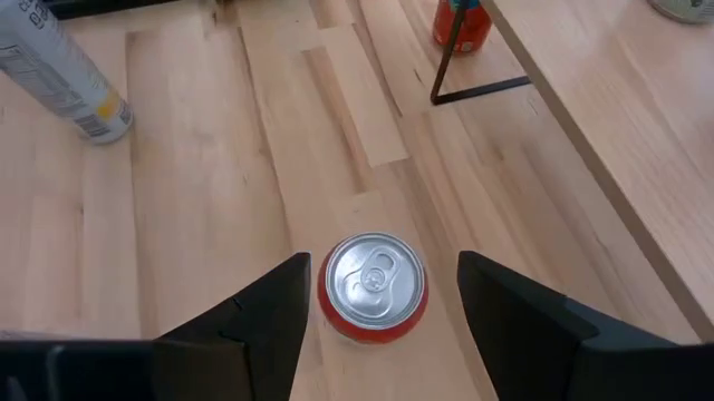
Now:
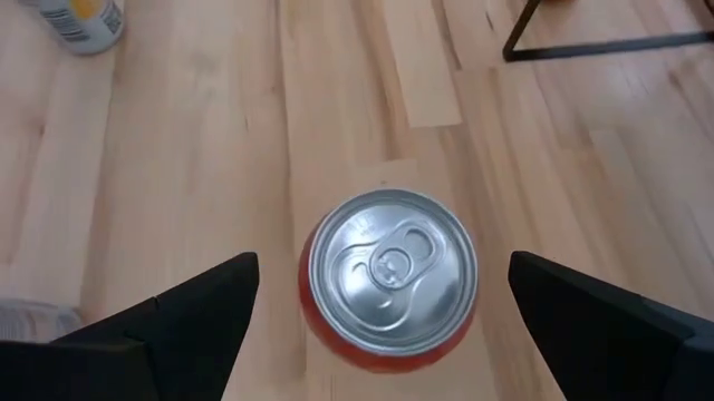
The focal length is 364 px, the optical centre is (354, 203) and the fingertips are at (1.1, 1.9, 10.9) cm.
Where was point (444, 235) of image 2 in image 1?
[399, 253]
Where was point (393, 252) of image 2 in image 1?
[373, 271]
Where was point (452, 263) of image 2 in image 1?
[408, 269]
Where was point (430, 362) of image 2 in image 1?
[407, 330]
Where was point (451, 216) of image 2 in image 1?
[403, 243]
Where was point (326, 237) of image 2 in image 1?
[332, 269]
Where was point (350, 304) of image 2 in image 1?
[357, 307]
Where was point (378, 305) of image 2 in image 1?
[373, 303]
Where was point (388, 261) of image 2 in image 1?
[371, 276]
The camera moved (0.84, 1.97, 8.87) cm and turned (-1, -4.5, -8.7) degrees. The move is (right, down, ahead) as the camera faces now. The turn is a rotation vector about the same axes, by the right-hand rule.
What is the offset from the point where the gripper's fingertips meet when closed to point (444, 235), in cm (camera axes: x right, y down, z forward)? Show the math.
Match in image 1: (399, 253)
Lens distortion: small
With the camera's turn undone = (399, 253) rotated by (1, 4.5, 8.7) degrees = (420, 256)
Disparity in x = 420 - 444 = -24 px
Pixels from centre = 420 - 354 = 66 px
Depth = (focal length * move right - pixels from centre * move ahead) / disparity = (364 * 0.84 - 66 * 8.87) / (-24) = (305.76 - 585.42) / (-24) = -279.66 / (-24) = 11.7 cm
Right of the camera = (x - centre x) * depth / focal length = (444 - 354) * 11.7 / 364 = 2.9 cm
Down from the camera = (y - centre y) * depth / focal length = (235 - 203) * 11.7 / 364 = 1.0 cm
From the fingertips = (right, down, depth) - fingertips = (2.9, 1.0, 11.7) - (1.1, 1.9, 10.9) = (1.8, -0.9, 0.8) cm
Between the fingers? maybe
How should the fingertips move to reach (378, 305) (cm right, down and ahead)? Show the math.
Match in image 1: (373, 303)
Lens distortion: small
With the camera's turn undone = (373, 303) rotated by (1, 4.5, 8.7) degrees = (387, 301)
Disparity in x = 387 - 378 = 9 px, too small to triangulate
Estimated depth ≈ 11.0 cm
Right of the camera = (x - centre x) * depth / focal length = (378 - 354) * 11.0 / 364 = 0.7 cm
Down from the camera = (y - centre y) * depth / focal length = (305 - 203) * 11.0 / 364 = 3.1 cm
From the fingertips = (right, down, depth) - fingertips = (0.7, 3.1, 11.0) - (1.1, 1.9, 10.9) = (-0.4, 1.2, 0.1) cm
Between the fingers? maybe
